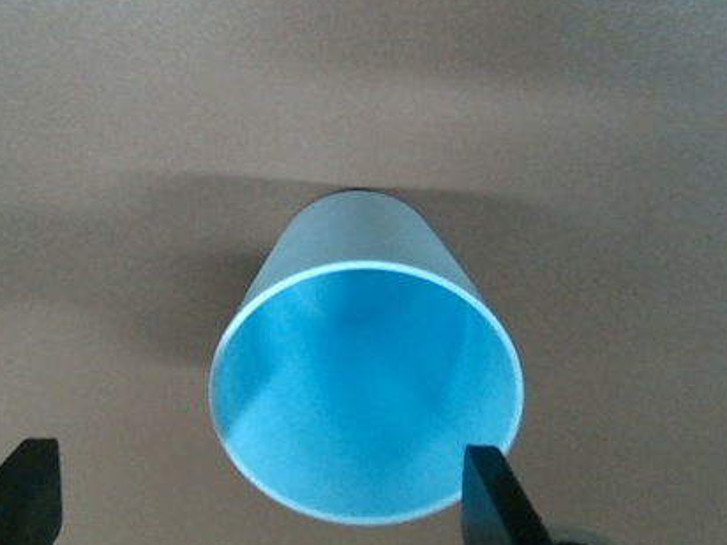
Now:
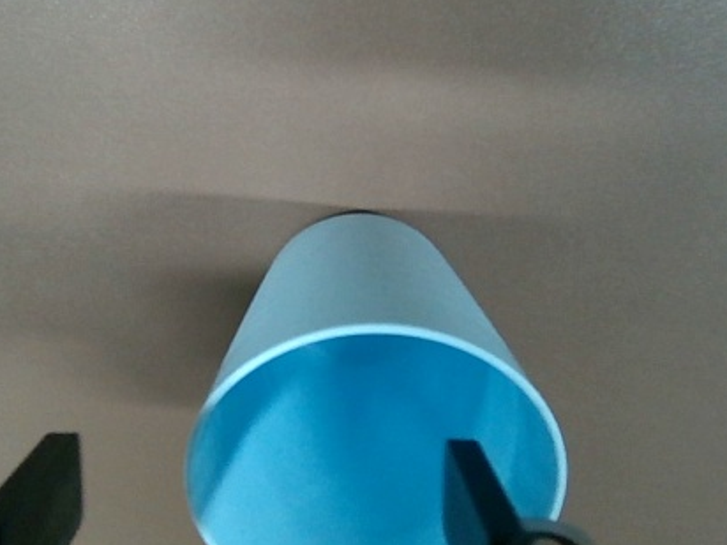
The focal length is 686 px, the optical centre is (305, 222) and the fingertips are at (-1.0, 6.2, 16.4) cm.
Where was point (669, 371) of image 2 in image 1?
[638, 334]
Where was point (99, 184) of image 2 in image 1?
[132, 167]
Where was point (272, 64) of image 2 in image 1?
[282, 62]
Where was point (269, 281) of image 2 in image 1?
[278, 244]
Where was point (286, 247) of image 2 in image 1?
[294, 220]
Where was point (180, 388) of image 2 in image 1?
[201, 351]
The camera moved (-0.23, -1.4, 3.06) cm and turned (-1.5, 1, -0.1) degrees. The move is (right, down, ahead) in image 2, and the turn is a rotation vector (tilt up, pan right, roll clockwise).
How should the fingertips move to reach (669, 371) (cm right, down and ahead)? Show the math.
Same point in image 1: (638, 334)
Lens distortion: small
With the camera's turn undone = (638, 334) rotated by (1.5, -1, 0.1) degrees = (622, 315)
Shift in y = 315 - 371 = -56 px
Pixels from centre = 315 - 222 = 93 px
Depth = (focal length * move down - pixels from centre * move ahead) / shift = (686 * (-1.4) - 93 * 3.06) / (-56) = (-960.4 - 284.58) / (-56) = -1244.98 / (-56) = 22.2 cm
Right of the camera = (x - centre x) * depth / focal length = (669 - 305) * 22.2 / 686 = 11.8 cm
Down from the camera = (y - centre y) * depth / focal length = (371 - 222) * 22.2 / 686 = 4.8 cm
Offset = (right, down, depth) - fingertips = (11.8, 4.8, 22.2) - (-1.0, 6.2, 16.4) = (12.8, -1.4, 5.8) cm
Would the fingertips close on that exact spot? no
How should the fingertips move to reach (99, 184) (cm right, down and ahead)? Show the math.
Same point in image 1: (132, 167)
Lens distortion: small
With the camera's turn undone = (132, 167) rotated by (1.5, -1, 0.1) degrees = (119, 148)
Shift in y = 148 - 184 = -36 px
Pixels from centre = 148 - 222 = -74 px
Depth = (focal length * move down - pixels from centre * move ahead) / shift = (686 * (-1.4) - (-74) * 3.06) / (-36) = (-960.4 - (-226.44)) / (-36) = -733.96 / (-36) = 20.4 cm
Right of the camera = (x - centre x) * depth / focal length = (99 - 305) * 20.4 / 686 = -6.1 cm
Down from the camera = (y - centre y) * depth / focal length = (184 - 222) * 20.4 / 686 = -1.1 cm
Offset = (right, down, depth) - fingertips = (-6.1, -1.1, 20.4) - (-1.0, 6.2, 16.4) = (-5.1, -7.3, 4.0) cm
Would the fingertips close on that exact spot? no
